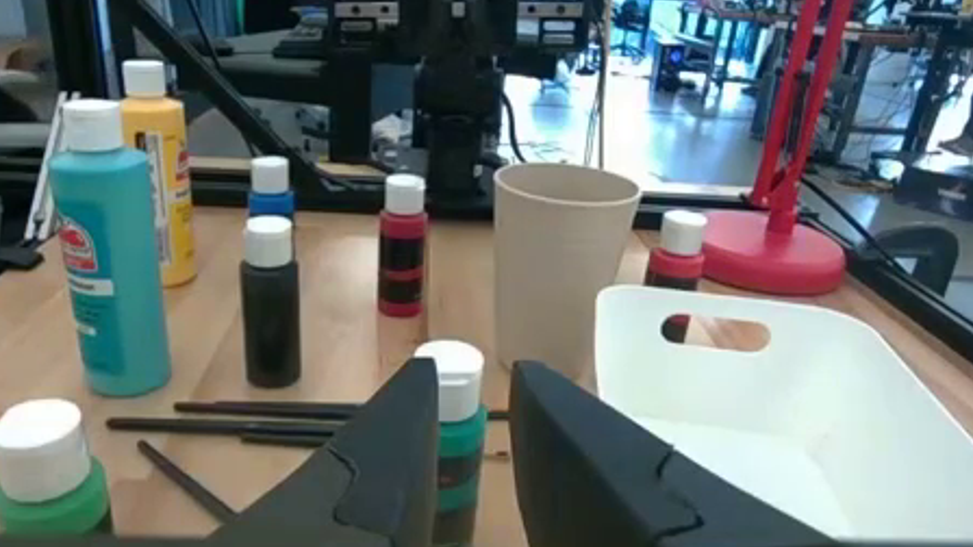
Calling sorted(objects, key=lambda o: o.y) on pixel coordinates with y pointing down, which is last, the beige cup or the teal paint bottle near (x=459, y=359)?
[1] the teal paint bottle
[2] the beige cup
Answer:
[1]
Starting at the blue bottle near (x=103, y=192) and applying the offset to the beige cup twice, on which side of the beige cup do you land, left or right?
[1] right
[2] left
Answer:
[1]
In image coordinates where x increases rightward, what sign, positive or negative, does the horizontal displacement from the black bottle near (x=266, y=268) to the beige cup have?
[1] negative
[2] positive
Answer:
[2]
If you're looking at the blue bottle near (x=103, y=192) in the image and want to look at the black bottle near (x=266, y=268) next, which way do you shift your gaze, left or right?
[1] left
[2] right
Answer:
[2]
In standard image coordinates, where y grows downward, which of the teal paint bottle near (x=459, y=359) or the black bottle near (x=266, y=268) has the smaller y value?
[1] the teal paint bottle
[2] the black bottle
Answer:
[2]
